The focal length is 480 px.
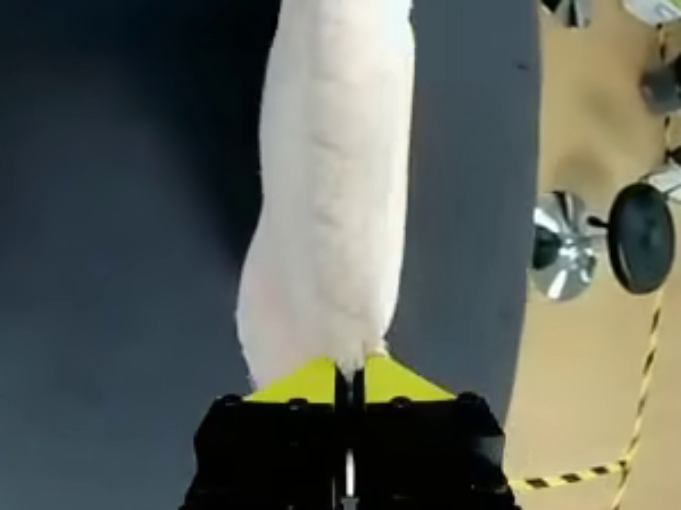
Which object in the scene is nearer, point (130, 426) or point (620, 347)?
point (130, 426)

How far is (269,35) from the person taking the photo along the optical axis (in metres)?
0.397

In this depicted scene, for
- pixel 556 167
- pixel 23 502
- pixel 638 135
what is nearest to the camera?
pixel 23 502

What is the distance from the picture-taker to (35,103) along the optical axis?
33.1 centimetres

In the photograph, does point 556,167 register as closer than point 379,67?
No

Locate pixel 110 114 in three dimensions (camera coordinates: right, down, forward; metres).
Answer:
(-0.192, -0.110, 0.354)

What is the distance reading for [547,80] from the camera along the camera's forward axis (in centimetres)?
146.7

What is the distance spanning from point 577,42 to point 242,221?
168.3 cm

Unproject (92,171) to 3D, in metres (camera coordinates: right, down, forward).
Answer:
(-0.203, -0.062, 0.350)

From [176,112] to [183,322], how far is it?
0.172 meters

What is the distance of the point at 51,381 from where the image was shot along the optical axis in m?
0.335

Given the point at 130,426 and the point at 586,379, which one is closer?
the point at 130,426

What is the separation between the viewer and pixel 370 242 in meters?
0.125

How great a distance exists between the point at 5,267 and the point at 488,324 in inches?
17.64

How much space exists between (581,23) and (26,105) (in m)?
1.844

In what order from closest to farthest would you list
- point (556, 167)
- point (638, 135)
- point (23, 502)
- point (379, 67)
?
1. point (379, 67)
2. point (23, 502)
3. point (556, 167)
4. point (638, 135)

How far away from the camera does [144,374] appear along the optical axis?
1.186 feet

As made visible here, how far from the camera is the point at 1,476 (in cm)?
31.3

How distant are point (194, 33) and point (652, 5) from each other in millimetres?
2031

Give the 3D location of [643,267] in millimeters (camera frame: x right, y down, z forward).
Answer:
(815, 60, 1117)

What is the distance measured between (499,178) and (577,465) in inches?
58.44

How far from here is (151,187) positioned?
1.200 feet

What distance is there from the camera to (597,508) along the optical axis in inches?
59.70
